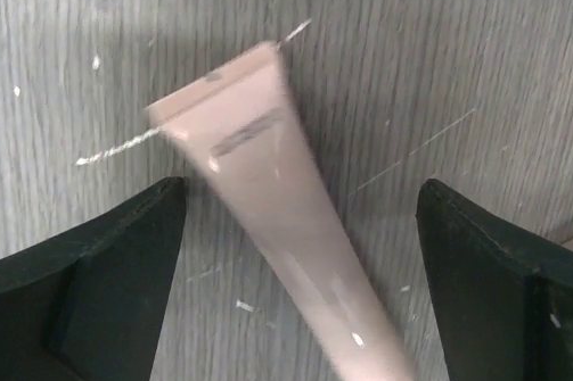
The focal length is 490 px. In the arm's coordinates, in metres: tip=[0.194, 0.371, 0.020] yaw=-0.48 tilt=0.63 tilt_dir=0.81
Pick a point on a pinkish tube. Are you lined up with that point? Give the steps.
Pinkish tube: at (227, 121)
Spot straight below the gripper: (297, 187)
Gap right in the image ≈ -0.020 m
Gap up in the image ≈ 0.022 m
Image right, in the arm's axes = (cos(yaw), sin(yaw)) = (cos(-0.48), sin(-0.48)) = (0.887, -0.462)
Image up, in the arm's axes = (-sin(yaw), cos(yaw)) = (0.462, 0.887)
Move = gap right × image right + gap up × image up = -0.020 × (0.887, -0.462) + 0.022 × (0.462, 0.887) = (-0.008, 0.029) m
New position = tip + move = (0.194, 0.371) + (-0.008, 0.029) = (0.186, 0.400) m
Distance to move = √((-0.008)² + 0.029²) = 0.030 m
Lined up (within 0.02 m)? 0.030 ≥ 0.02, so no
